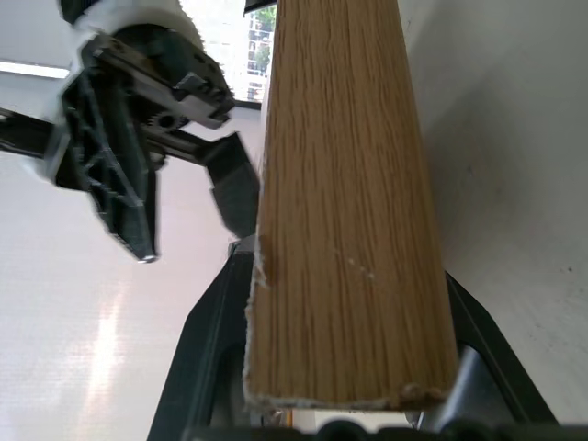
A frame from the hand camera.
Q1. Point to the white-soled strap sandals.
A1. Not in this picture

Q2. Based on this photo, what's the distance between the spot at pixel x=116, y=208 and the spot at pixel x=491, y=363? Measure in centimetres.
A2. 11.0 cm

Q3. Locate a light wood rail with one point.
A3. x=344, y=212

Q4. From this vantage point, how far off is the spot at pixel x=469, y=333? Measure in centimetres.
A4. 6.6 cm

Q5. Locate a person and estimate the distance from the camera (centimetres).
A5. Person not found

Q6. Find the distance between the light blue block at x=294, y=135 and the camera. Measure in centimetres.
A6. Not in frame

